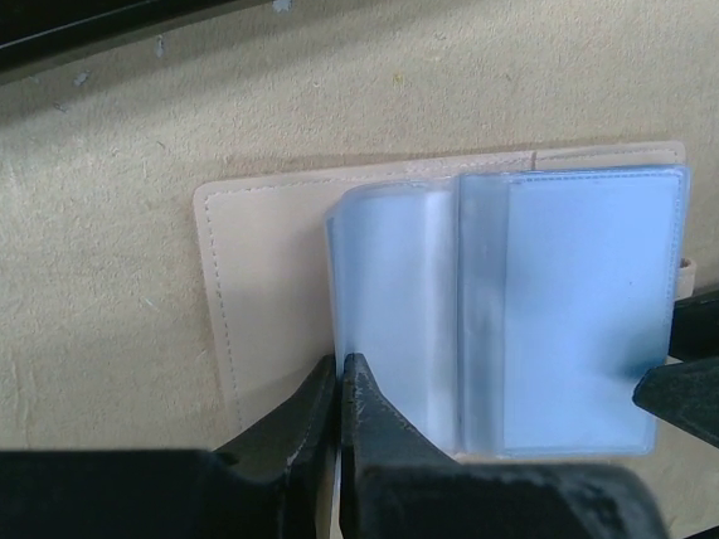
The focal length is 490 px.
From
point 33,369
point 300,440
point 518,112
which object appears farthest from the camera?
point 518,112

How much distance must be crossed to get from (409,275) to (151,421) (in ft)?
0.288

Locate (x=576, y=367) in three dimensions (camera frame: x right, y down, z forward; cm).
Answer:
(7.1, 3.2, 15.7)

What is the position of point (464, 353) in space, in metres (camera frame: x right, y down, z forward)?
(0.034, 0.027, 0.158)

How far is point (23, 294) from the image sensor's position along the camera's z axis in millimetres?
126

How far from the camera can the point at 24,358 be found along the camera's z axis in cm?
13.0

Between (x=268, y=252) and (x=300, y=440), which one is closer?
(x=300, y=440)

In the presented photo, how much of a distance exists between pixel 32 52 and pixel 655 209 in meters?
0.161

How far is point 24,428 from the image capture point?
0.134 metres

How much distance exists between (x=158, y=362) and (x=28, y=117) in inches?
2.74

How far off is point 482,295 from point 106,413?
0.383 feet

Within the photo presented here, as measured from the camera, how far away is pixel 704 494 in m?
0.216

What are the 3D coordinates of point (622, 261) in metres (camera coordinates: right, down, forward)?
(0.082, -0.003, 0.149)

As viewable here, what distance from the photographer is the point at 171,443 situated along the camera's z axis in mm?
145

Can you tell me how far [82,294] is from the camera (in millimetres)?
130

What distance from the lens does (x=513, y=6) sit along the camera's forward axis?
0.143 m

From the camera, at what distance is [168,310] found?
137 mm

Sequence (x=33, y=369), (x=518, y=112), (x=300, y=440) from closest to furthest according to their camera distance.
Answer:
(x=300, y=440) → (x=33, y=369) → (x=518, y=112)

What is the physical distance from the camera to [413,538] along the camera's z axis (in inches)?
1.14

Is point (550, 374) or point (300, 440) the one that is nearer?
point (300, 440)

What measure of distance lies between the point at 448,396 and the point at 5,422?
0.426ft

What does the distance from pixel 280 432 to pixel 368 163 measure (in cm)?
8.4
